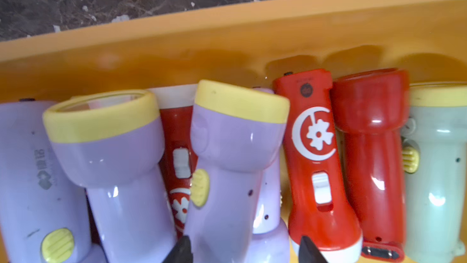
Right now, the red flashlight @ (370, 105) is 0.102 m from the gripper tips.
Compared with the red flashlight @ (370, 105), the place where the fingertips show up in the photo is lower.
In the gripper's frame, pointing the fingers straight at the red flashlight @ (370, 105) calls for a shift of 0.075 m to the right and 0.040 m up.
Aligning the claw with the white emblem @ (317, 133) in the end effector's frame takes 0.045 m to the right and 0.024 m up.
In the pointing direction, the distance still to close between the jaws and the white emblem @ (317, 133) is 0.054 m.
